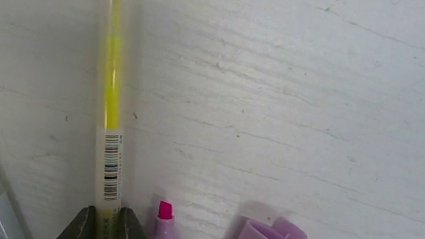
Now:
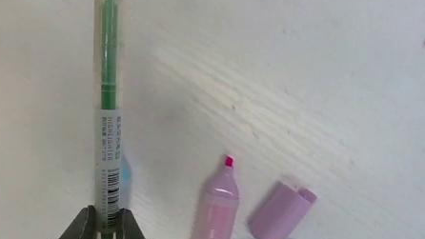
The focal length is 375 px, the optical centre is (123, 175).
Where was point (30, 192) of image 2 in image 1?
out of view
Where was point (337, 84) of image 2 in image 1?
[303, 34]
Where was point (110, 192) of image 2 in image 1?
moved
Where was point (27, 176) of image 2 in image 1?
out of view
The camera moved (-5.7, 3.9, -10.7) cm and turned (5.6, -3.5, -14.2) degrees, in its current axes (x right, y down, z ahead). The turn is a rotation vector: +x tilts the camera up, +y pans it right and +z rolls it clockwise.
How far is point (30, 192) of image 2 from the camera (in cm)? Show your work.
Match in image 1: out of view, so can't triangulate
Depth by eye ≈ 27.6 cm
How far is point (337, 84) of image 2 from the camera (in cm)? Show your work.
Match in image 1: (303, 34)
Lens distortion: small
With the camera's turn undone = (303, 34) rotated by (-5.6, 3.5, 14.2) degrees = (352, 121)
Parallax in y = 121 − 84 = 37 px
Pixels from centre = 121 − 175 = -54 px
Depth = (focal length × move down − pixels from centre × move ahead) ÷ parallax = (375 × 3.9 − (-54) × (-10.7)) ÷ 37 = (1462.5 − 577.8) ÷ 37 = 884.7 ÷ 37 = 23.9 cm
